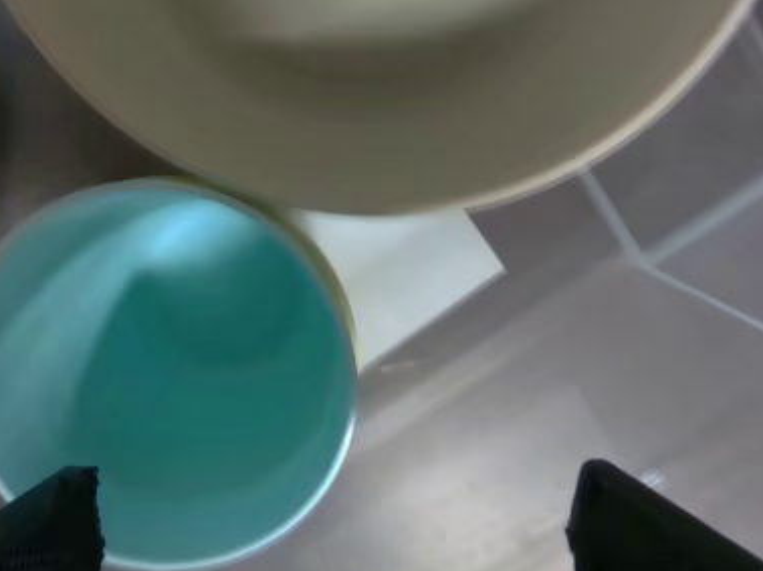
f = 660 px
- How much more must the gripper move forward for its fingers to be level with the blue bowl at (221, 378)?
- 9.2 centimetres.
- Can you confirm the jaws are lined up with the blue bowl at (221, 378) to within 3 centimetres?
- No.
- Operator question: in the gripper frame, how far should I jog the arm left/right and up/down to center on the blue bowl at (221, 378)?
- Left by 3.0 centimetres / down by 4.5 centimetres.
